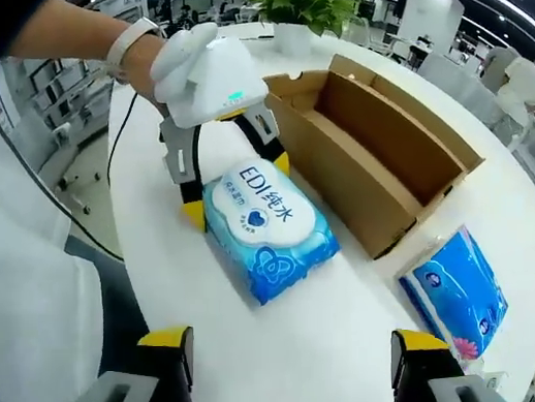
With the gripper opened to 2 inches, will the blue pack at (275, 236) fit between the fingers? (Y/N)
N
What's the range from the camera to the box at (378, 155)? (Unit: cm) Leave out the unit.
31.9
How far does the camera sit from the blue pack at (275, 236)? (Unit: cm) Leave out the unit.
17.9
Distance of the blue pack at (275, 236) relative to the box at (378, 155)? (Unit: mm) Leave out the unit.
252
